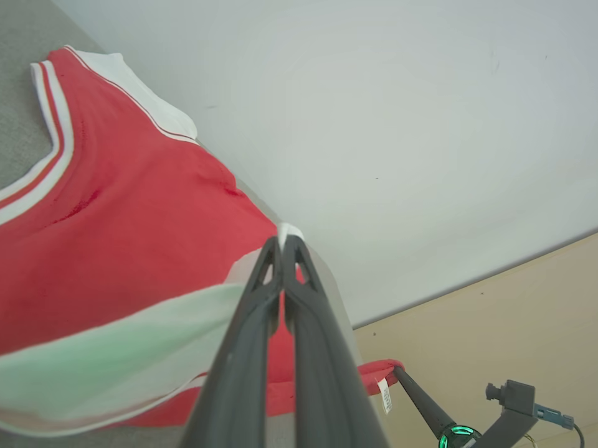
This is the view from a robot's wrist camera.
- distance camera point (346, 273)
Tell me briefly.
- The camera is separated from point (346, 273) by 101.4 centimeters.
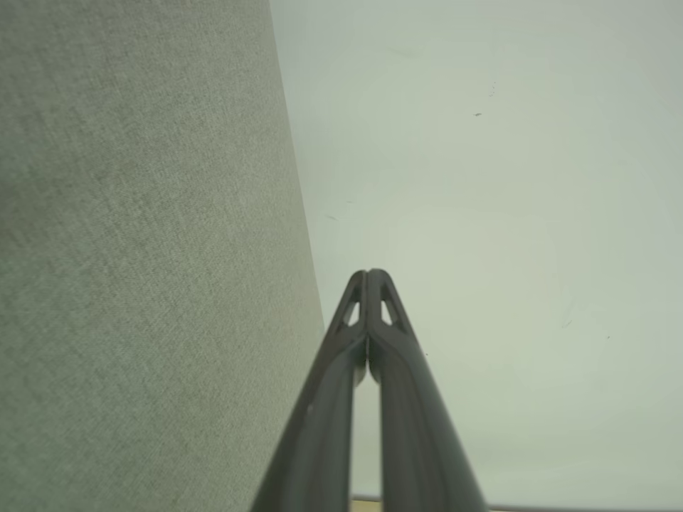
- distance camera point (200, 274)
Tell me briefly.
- The camera is separated from point (200, 274) by 22.8 centimeters.
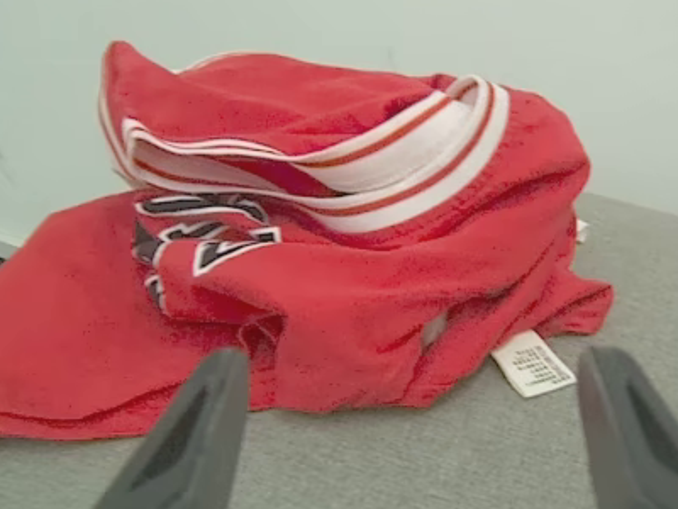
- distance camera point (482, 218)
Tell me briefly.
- The camera is separated from point (482, 218) by 32.7 centimeters.
